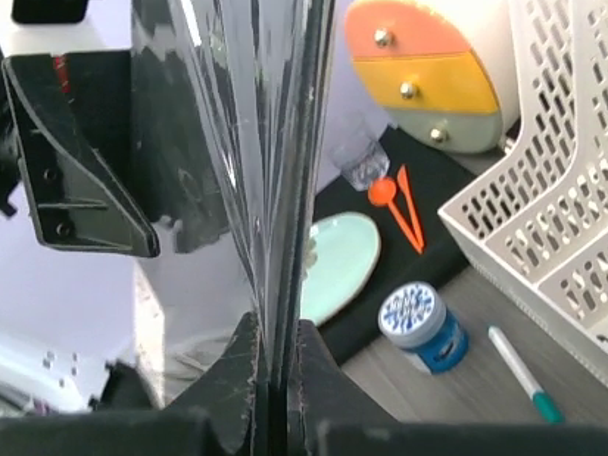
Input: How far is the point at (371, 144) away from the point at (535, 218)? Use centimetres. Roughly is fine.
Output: roughly 35 centimetres
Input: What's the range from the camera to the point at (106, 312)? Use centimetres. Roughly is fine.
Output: Roughly 95 centimetres from the viewpoint.
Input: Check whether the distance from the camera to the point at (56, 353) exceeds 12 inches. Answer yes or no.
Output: yes
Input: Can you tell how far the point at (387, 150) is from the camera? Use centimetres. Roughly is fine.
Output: 90 centimetres from the camera.
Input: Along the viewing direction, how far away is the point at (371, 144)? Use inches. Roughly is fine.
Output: Roughly 34 inches.
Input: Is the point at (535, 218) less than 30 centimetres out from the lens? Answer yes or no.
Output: no
